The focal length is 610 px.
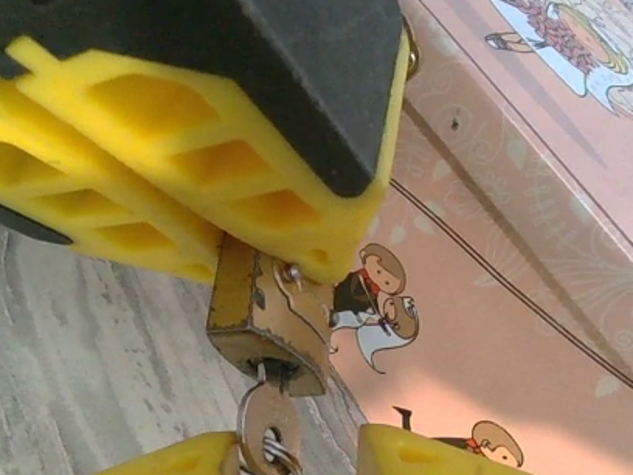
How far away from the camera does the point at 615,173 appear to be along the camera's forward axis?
0.434 feet

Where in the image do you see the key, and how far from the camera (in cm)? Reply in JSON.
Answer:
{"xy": [266, 427], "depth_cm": 9.0}

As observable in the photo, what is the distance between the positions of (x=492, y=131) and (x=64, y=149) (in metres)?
0.084

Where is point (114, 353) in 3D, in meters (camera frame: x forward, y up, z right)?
(0.138, -0.027, -0.047)

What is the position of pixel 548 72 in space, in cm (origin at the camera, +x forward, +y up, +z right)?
(14.8, 4.0, 5.6)

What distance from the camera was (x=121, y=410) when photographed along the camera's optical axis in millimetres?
132

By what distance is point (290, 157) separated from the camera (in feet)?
0.207

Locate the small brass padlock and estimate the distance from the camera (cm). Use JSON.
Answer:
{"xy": [269, 314], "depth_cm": 8.8}

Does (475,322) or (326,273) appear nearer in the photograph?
(326,273)

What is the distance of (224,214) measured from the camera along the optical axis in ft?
0.251

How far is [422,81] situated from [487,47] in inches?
0.81

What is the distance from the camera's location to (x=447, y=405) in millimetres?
152

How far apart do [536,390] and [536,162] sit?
0.052 metres

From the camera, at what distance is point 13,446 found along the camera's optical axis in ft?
0.380

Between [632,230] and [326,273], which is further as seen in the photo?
[632,230]

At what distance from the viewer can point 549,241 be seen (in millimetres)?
120

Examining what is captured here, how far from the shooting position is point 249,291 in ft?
0.284

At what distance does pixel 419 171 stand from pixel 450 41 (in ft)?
0.094

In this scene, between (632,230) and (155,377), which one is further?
(155,377)
